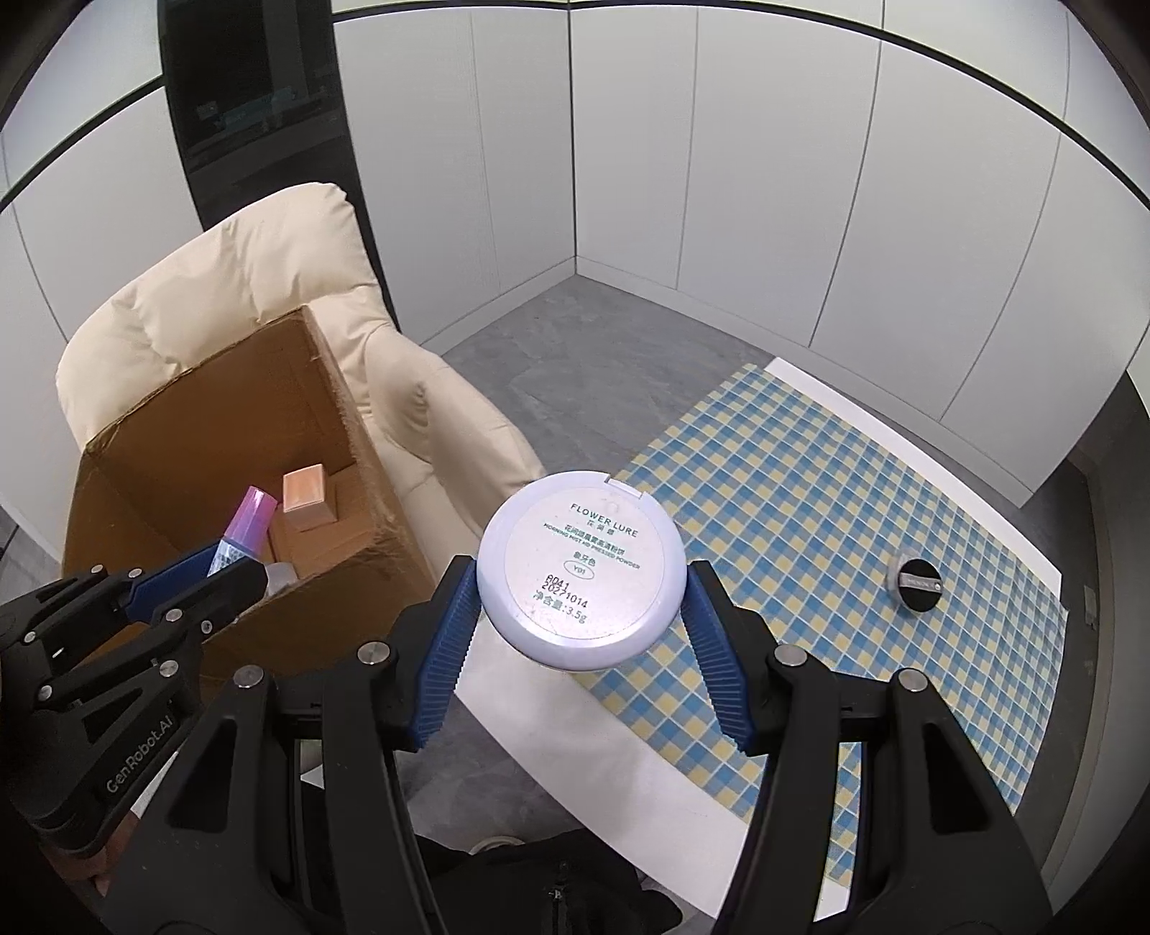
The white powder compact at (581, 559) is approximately 5.5 centimeters in width.
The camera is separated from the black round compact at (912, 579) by 30.2 centimeters.
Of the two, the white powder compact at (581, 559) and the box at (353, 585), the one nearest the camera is the white powder compact.
